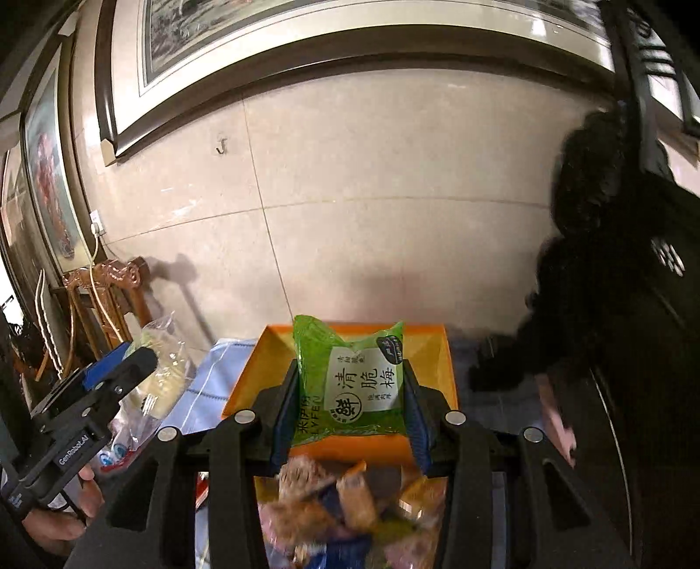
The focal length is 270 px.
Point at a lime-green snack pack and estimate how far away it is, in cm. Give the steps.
Position in the image: (351, 384)
Edges: (299, 379), (402, 379)
Size in the image = 402 - 299 = 103 px
Physical size ≈ 4.2 cm
Distance from the camera = focal length × physical size / size in the image = 270 × 4.2 / 103 = 11.0 cm
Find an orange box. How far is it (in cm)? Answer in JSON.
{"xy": [426, 348], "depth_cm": 47.1}
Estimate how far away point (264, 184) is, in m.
0.40
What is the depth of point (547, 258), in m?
0.29
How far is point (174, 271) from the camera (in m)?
0.56
